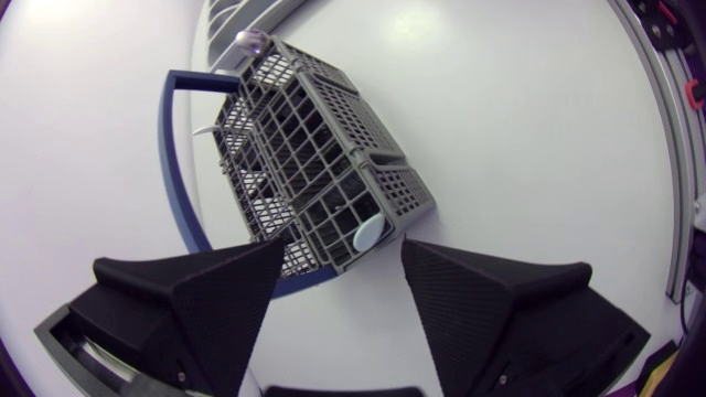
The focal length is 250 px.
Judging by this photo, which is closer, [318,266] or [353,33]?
[318,266]

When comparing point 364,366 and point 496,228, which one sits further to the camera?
point 364,366

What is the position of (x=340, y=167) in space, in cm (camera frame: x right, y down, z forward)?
(-0.2, -0.9, 17.7)

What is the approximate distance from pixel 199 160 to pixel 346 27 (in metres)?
0.481

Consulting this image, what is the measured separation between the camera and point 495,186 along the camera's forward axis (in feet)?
0.711

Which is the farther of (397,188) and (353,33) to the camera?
(353,33)

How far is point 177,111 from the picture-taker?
0.575 meters

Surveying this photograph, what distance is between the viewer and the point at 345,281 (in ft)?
1.062

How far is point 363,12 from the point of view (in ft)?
0.937

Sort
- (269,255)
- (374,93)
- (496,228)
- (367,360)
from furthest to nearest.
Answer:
(367,360) > (374,93) > (496,228) > (269,255)

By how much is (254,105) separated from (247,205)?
10.4 centimetres

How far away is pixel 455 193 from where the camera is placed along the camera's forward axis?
24.1 cm

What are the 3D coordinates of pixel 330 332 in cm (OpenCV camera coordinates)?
(-2.0, 24.4, 34.6)

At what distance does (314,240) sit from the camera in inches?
7.56

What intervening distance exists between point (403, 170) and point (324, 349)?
0.335 metres

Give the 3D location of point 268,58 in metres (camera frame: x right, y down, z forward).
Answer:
(-0.075, -0.122, 0.225)

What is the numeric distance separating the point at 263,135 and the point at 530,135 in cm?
25.8

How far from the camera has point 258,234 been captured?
23.8cm

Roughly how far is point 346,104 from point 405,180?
92mm

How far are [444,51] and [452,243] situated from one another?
210mm

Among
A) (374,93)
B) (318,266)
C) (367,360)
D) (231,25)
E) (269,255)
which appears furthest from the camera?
(231,25)

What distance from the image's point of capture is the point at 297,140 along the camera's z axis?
0.205 m

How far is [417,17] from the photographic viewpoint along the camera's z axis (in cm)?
24.6
